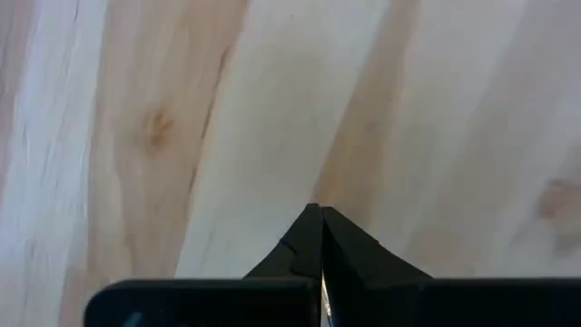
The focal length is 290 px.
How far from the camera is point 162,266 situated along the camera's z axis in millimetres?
125

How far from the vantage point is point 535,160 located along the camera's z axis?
4.60 inches

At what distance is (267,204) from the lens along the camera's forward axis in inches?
4.66

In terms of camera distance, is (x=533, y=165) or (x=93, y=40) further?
(x=533, y=165)

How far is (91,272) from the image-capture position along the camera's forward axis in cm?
12.5

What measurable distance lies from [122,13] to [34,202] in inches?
3.18

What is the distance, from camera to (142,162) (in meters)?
0.111

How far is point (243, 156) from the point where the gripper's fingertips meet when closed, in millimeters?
37

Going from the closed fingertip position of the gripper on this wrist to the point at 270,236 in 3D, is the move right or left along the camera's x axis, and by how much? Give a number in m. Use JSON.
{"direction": "left", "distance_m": 0.020}

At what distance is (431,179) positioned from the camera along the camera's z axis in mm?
118

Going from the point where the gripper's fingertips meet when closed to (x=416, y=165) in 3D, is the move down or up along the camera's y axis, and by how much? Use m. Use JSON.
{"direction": "up", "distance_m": 0.019}

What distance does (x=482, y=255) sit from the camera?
0.130m

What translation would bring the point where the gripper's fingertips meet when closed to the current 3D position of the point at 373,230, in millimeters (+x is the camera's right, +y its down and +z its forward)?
(24, 8, 14)

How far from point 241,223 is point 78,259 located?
2.80 inches

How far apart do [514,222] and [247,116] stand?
0.396ft

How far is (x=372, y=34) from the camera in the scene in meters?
0.100

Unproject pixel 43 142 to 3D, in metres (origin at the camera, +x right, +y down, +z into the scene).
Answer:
(-0.092, -0.009, 0.107)

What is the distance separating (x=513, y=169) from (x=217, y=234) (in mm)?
124

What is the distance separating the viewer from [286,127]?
10.9 centimetres

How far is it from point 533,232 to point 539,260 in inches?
0.63

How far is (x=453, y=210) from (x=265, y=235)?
79 mm

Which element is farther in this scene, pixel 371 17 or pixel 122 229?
pixel 122 229

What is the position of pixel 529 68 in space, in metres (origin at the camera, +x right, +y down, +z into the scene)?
(0.086, -0.036, 0.106)

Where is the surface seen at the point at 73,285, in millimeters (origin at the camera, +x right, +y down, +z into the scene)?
(-96, 52, 127)
